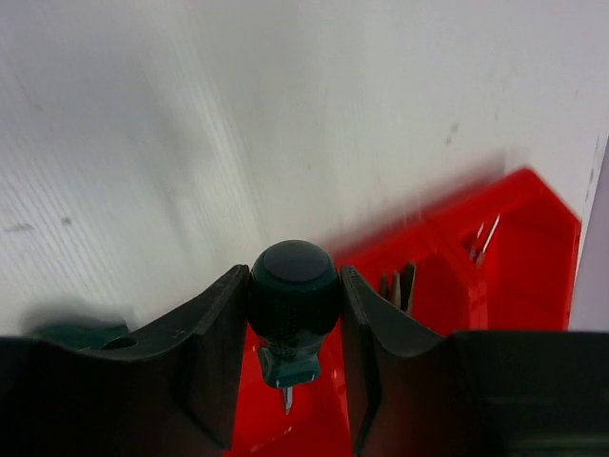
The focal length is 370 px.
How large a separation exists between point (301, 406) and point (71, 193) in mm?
266

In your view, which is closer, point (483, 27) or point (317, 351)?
point (317, 351)

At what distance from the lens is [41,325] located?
222mm

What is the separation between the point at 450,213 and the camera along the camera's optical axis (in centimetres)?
31.2

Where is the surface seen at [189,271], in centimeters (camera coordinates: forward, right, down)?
(25.3, -8.0, 2.6)

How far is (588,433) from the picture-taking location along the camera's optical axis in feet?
0.10

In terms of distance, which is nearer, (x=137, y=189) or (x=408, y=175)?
(x=137, y=189)

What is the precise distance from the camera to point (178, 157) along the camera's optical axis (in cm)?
22.1

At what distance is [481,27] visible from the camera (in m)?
0.29

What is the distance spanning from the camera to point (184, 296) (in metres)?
0.26

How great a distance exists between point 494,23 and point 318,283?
285 millimetres

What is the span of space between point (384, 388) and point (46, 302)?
0.23 meters

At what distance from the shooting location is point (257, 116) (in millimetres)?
234

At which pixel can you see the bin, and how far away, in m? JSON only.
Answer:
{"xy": [519, 243], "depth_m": 0.371}

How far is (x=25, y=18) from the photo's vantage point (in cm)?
16.8

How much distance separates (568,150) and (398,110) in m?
0.25

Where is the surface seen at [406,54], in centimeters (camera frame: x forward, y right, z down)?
(26.6, 7.2, -12.9)

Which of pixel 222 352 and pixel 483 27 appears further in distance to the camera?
pixel 483 27
